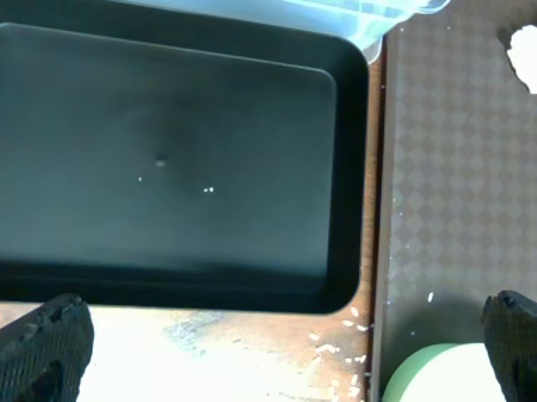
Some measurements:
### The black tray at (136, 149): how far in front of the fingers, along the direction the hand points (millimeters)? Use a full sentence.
For the fingertips to be even with the black tray at (136, 149), the arm must advance 210 mm.

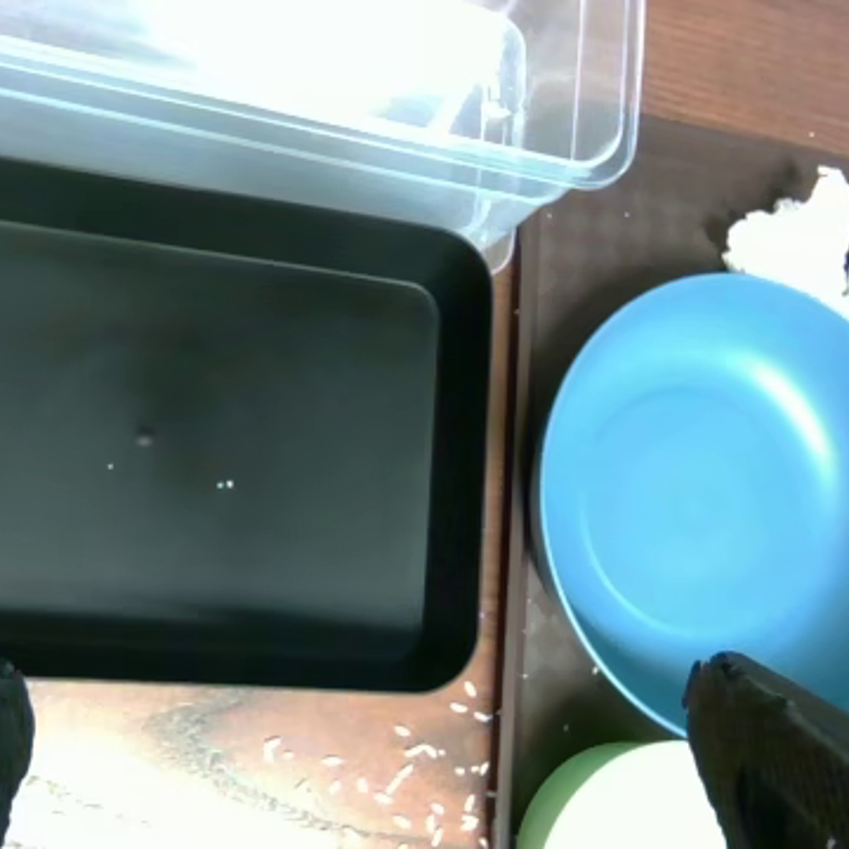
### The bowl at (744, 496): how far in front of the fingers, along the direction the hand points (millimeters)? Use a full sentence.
For the fingertips to be even with the bowl at (744, 496), the arm must advance 246 mm.

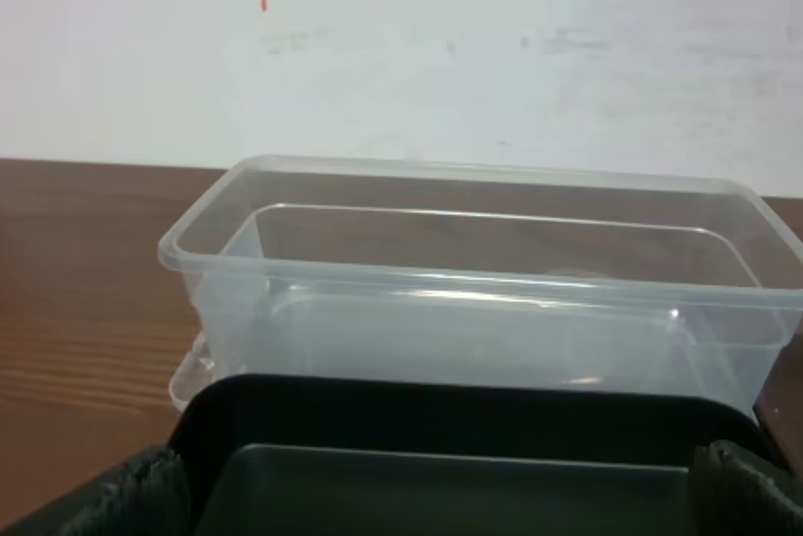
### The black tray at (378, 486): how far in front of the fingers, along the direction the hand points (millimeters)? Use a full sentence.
For the fingertips to be even with the black tray at (378, 486), the arm must advance 139 mm.

